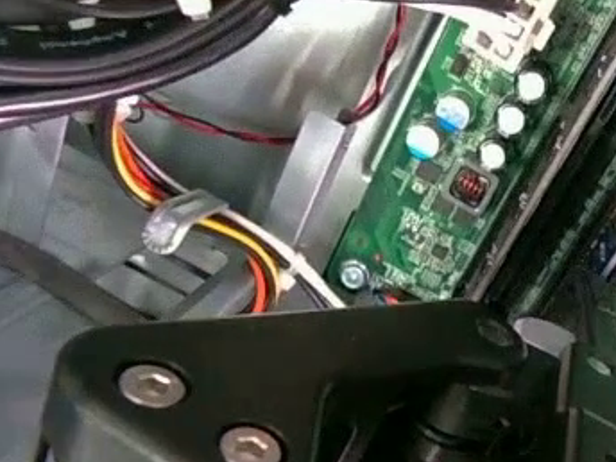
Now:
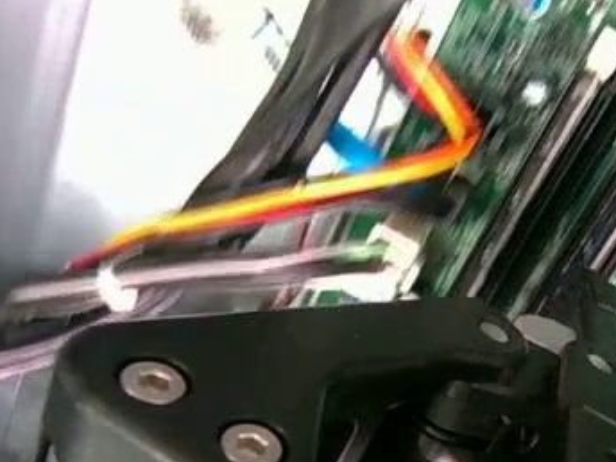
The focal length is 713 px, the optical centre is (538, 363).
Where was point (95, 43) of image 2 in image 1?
out of view
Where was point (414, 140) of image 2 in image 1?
out of view
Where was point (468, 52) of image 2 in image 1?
out of view
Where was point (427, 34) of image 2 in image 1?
out of view
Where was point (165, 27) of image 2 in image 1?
out of view
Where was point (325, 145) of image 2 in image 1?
out of view
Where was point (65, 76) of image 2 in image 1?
out of view
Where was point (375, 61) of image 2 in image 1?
out of view
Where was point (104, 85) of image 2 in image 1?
out of view
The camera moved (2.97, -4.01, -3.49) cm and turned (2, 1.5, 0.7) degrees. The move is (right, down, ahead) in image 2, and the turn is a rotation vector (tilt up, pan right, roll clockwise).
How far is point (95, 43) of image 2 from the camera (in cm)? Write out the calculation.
In image 1: out of view, so can't triangulate
Depth ≈ 19.4 cm
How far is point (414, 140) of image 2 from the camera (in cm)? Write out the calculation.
In image 1: out of view, so can't triangulate
Depth ≈ 18.4 cm
